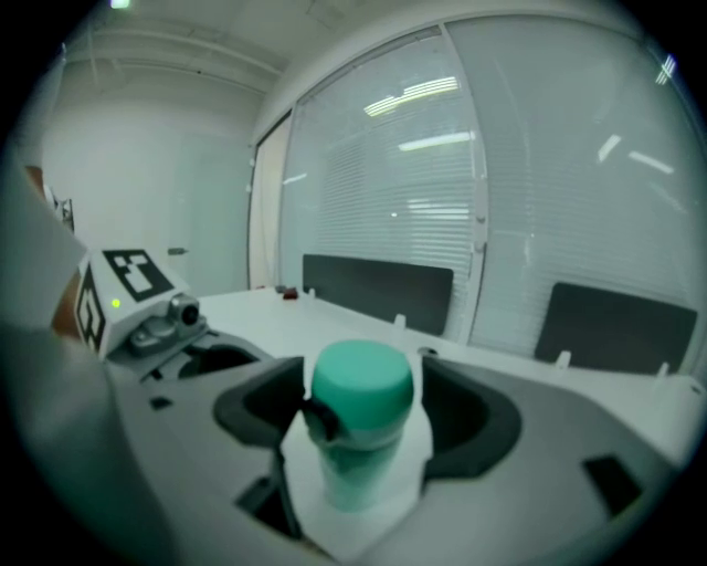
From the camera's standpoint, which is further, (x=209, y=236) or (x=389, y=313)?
(x=209, y=236)

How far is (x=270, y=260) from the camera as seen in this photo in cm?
234.1

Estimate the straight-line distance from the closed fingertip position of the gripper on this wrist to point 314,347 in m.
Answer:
0.414

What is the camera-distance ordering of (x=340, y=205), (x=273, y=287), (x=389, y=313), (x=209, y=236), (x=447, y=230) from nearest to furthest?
(x=447, y=230) → (x=389, y=313) → (x=340, y=205) → (x=273, y=287) → (x=209, y=236)

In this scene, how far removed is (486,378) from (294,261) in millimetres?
1156

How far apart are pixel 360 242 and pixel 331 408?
0.710 meters

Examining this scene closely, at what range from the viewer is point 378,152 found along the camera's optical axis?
0.646 meters

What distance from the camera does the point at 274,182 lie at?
6.378 feet

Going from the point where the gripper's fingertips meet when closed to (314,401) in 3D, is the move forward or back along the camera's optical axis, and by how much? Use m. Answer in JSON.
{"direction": "back", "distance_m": 0.024}

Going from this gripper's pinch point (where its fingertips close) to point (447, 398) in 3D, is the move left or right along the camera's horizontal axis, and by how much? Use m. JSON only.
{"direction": "right", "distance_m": 0.059}

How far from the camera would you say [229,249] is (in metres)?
1.674

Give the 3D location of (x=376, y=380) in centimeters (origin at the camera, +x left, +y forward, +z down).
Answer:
(-1.1, 8.5, 5.8)

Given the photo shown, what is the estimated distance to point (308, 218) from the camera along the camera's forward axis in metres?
0.970

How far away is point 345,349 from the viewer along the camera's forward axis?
10.6 cm

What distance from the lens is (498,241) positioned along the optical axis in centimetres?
42.4

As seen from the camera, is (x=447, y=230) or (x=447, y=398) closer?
(x=447, y=398)

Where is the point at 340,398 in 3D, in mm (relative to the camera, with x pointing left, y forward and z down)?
(8, 78, 64)

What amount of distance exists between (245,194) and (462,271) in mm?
2319

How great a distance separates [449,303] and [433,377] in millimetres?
483

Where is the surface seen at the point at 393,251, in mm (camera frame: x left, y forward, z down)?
(-150, 651, -108)

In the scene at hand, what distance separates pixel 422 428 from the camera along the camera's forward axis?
0.223 metres

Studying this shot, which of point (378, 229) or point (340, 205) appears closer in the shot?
point (378, 229)

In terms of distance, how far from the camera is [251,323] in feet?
1.905

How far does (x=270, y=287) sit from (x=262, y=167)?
5.831 feet

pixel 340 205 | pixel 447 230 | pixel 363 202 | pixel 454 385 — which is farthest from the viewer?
pixel 340 205

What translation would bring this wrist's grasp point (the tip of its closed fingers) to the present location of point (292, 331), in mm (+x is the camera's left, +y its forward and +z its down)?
(221, 450, 134)

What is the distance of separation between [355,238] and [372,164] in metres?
0.355
